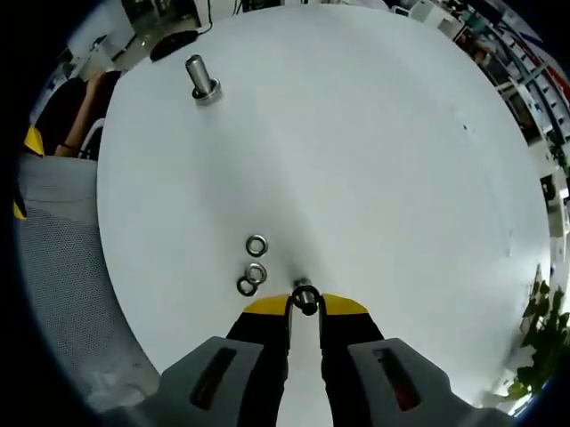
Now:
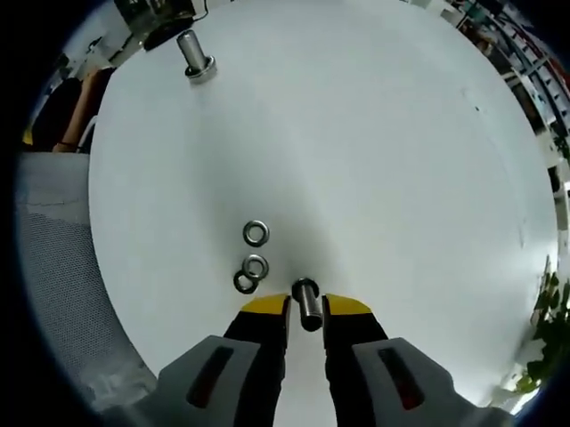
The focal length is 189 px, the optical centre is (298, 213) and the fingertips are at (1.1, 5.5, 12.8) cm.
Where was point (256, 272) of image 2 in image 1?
[256, 278]
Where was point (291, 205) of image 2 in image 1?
[287, 221]
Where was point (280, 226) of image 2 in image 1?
[277, 237]
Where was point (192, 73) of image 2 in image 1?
[199, 96]
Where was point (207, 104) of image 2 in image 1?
[212, 125]
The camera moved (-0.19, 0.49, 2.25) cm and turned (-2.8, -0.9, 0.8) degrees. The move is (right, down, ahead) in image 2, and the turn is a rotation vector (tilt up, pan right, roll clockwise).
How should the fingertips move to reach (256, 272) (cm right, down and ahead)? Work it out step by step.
In image 1: (256, 278)
Lens distortion: small
Without the rotation = (256, 278) rotated by (2.8, 0.9, -0.8) degrees = (261, 268)
Disparity in x = 261 − 256 = 5 px, too small to triangulate
Depth by eye ≈ 12.8 cm
Right of the camera ≈ -3.0 cm
Down from the camera ≈ 4.2 cm
Offset = (right, down, depth) − fingertips = (-3.0, 4.2, 12.8) − (1.1, 5.5, 12.8) = (-4.1, -1.3, 0.0) cm
Between the fingers? maybe
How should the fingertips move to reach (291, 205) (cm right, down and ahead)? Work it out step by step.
In image 1: (287, 221)
Lens distortion: small
Without the rotation = (287, 221) rotated by (2.8, 0.9, -0.8) degrees = (290, 212)
Disparity in y = 212 − 205 = 7 px, too small to triangulate
Depth by eye ≈ 13.5 cm
Right of the camera = (x − centre x) × depth / focal length = (291 − 298) × 13.5 / 189 = -0.5 cm
Down from the camera = (y − centre y) × depth / focal length = (205 − 213) × 13.5 / 189 = -0.6 cm
Offset = (right, down, depth) − fingertips = (-0.5, -0.6, 13.5) − (1.1, 5.5, 12.8) = (-1.6, -6.1, 0.7) cm
Between the fingers? no
